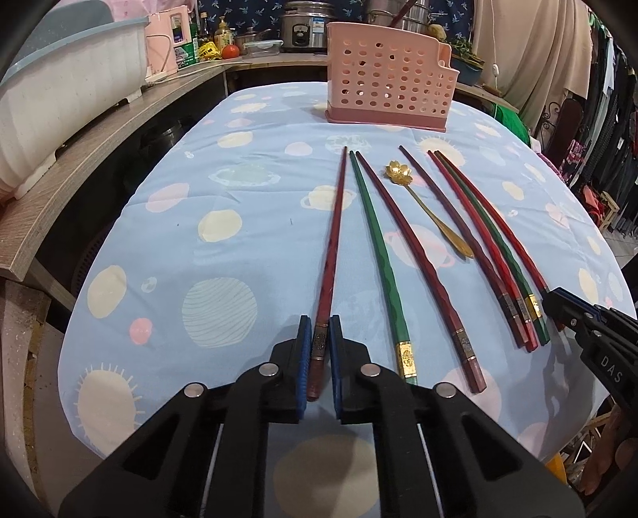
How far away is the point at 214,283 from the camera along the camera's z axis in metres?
0.143

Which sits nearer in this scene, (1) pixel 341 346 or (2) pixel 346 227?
(1) pixel 341 346

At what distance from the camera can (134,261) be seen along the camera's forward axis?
151 mm

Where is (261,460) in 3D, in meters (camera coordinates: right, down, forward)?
(-0.014, 0.049, 0.044)

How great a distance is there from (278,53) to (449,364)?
106.9 centimetres

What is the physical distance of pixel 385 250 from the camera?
160 millimetres

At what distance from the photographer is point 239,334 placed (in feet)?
0.409

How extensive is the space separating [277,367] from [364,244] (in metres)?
0.107

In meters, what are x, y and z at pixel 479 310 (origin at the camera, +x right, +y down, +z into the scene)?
(0.103, 0.034, 0.132)

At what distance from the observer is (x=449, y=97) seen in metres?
0.263

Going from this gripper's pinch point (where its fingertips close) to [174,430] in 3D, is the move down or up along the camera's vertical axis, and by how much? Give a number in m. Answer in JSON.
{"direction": "down", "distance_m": 0.018}

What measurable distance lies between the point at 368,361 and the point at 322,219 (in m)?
0.114

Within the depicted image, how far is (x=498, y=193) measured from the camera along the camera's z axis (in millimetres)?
213

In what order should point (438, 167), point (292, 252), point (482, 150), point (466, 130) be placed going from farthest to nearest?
1. point (466, 130)
2. point (482, 150)
3. point (438, 167)
4. point (292, 252)

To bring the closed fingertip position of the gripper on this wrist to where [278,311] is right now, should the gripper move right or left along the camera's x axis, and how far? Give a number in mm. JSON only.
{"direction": "left", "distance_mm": 23}

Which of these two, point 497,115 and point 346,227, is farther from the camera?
point 497,115

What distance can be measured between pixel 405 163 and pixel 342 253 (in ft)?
0.474

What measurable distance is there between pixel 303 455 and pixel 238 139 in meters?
0.311

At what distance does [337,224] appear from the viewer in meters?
0.174

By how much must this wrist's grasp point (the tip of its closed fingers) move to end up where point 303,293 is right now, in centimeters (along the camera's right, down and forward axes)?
(-0.9, -1.5, 1.1)

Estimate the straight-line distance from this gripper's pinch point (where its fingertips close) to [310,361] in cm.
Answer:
2.3

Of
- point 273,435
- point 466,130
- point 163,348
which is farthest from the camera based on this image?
point 466,130

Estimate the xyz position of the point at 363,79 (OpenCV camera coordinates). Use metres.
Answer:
(0.055, -0.224, 0.245)

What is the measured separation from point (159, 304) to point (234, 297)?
0.176 ft

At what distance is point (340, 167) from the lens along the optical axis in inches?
8.74

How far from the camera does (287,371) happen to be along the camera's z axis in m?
0.082

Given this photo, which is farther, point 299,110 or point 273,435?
point 299,110
